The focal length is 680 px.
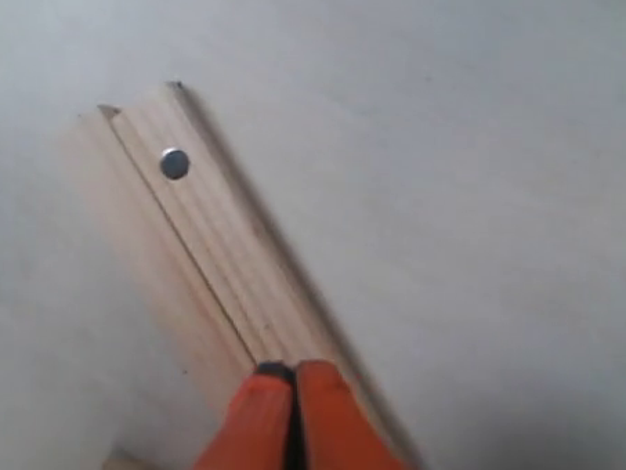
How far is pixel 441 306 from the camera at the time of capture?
6.01 inches

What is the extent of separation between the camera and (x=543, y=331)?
147 millimetres

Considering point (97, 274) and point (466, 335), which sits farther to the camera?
point (97, 274)

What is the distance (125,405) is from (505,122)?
0.117m

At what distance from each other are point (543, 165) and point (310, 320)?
0.062 m

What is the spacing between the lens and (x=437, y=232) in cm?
15.1

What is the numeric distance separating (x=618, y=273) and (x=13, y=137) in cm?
14.9

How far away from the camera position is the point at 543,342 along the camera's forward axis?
0.148 metres

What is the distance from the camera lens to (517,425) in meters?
0.151

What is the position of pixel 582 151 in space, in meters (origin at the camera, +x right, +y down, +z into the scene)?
(0.055, -0.017, 0.142)

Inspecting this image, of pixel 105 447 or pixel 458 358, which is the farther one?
pixel 105 447

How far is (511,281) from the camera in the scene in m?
0.148

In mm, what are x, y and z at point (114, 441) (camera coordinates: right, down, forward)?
(-53, 55, 180)

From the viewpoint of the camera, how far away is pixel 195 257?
167mm

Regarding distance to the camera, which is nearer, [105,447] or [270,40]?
[270,40]

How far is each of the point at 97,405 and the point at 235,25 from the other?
10.4 centimetres

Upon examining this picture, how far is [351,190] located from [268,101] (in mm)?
28

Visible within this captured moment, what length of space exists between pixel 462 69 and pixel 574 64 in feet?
0.072

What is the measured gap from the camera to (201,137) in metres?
0.161

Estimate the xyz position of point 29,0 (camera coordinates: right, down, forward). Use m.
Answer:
(-0.072, -0.059, 0.172)

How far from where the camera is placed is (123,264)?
173 mm
